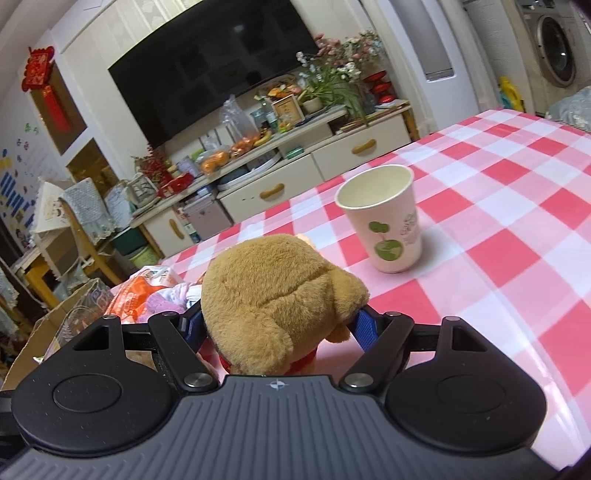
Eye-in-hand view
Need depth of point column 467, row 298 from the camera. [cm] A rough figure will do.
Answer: About 16 centimeters.
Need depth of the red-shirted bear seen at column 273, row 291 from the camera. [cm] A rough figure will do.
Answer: About 10 centimeters.
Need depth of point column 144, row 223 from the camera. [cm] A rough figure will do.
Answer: About 144 centimeters.
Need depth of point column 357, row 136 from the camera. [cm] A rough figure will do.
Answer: About 122 centimeters.
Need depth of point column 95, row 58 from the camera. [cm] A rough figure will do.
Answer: About 117 centimeters.
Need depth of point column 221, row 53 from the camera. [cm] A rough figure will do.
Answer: About 121 centimeters.
